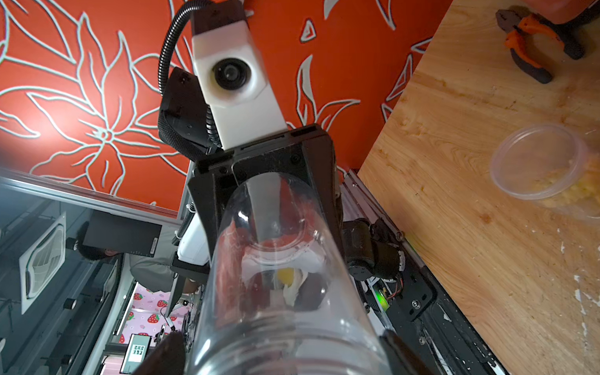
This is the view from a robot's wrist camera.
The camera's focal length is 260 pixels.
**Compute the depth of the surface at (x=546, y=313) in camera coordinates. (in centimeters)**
31.3 centimeters

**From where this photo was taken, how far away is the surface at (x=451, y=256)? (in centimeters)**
43.2 centimeters

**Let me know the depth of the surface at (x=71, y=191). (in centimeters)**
63.8 centimeters

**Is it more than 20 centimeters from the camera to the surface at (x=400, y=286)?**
yes

